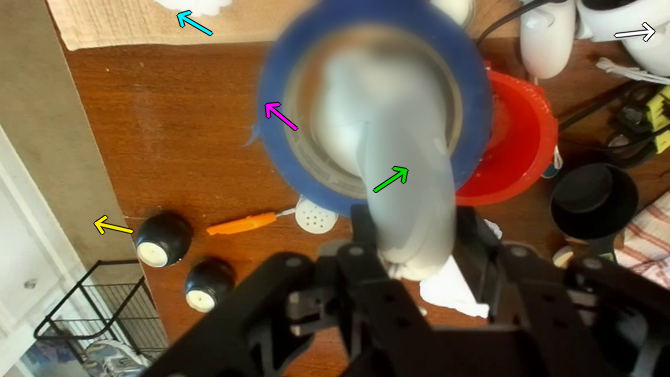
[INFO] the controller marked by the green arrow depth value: 0.153 metres
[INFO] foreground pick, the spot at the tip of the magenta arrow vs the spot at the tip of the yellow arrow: The spot at the tip of the magenta arrow
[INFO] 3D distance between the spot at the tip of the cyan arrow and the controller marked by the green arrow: 0.363 metres
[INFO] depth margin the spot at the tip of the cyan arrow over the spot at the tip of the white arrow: 0.092 metres
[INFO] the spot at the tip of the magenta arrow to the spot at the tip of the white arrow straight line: 0.322 metres
